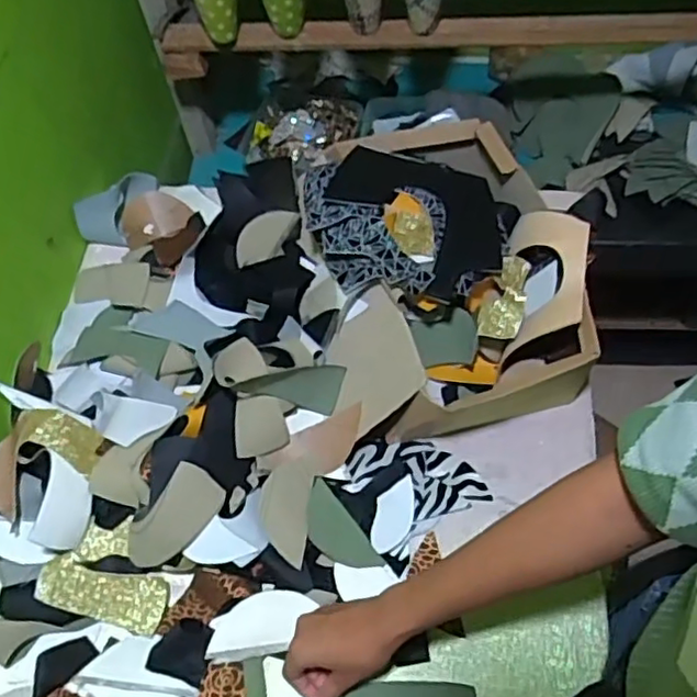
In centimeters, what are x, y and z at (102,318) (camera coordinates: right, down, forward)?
(-28.9, -3.3, 82.9)

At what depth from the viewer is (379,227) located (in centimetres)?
70.8

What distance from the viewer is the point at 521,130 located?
1133 mm

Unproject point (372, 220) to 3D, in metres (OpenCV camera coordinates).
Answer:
(0.025, -0.128, 0.715)

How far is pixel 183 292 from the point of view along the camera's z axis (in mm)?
804

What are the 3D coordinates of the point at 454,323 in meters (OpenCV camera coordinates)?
(0.113, -0.025, 0.738)

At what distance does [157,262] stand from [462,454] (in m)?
0.42

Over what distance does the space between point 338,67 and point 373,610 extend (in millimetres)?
1029

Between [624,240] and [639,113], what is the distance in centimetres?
23.5

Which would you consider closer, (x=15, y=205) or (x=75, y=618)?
(x=75, y=618)

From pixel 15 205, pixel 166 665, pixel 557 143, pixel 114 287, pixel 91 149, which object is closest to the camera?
pixel 166 665

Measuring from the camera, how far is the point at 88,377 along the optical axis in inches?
30.75

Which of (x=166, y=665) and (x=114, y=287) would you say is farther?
(x=114, y=287)

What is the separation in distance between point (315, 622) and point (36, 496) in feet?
1.03

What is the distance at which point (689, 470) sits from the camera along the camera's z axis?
0.36 m

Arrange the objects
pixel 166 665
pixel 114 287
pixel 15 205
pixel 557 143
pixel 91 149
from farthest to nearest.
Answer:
pixel 557 143
pixel 91 149
pixel 114 287
pixel 15 205
pixel 166 665

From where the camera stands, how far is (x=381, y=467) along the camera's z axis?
27.95 inches

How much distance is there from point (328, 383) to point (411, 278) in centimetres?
13.4

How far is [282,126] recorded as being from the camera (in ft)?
3.58

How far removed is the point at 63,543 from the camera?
64.7cm

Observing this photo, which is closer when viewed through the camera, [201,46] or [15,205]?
[15,205]

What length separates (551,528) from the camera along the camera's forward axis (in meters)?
0.46

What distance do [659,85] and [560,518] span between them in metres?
0.99
